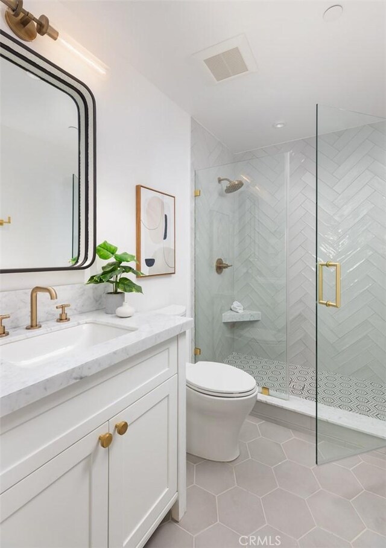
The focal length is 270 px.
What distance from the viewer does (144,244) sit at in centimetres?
181

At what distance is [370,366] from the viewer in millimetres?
1598

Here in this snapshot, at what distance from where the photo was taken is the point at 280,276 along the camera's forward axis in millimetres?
2232

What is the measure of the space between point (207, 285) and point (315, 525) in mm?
1706

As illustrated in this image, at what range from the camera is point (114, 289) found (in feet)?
4.63

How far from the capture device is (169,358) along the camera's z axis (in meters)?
1.13

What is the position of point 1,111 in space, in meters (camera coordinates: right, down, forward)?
(-0.77, -0.65, 1.09)

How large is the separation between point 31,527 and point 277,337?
1964 mm

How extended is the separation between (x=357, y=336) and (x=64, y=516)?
5.31 ft

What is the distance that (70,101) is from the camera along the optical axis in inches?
53.0

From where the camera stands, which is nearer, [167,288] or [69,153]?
[69,153]

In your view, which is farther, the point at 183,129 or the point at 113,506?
the point at 183,129

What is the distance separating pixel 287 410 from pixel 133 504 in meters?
1.33

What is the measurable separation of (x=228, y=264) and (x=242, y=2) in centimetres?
174

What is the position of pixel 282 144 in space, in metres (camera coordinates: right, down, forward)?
(0.97, -1.41, 2.93)

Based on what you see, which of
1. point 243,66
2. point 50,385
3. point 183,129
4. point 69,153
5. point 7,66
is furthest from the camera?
point 183,129

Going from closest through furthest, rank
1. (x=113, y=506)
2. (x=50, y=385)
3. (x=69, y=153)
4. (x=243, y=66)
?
(x=50, y=385), (x=113, y=506), (x=69, y=153), (x=243, y=66)

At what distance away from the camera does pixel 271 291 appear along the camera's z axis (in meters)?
2.32

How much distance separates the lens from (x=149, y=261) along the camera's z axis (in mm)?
1849

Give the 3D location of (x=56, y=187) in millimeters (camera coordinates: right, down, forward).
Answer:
(-657, -414, 1296)

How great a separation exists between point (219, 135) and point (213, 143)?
0.32 feet

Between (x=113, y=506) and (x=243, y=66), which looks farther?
(x=243, y=66)

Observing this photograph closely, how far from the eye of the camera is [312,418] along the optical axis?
1840mm
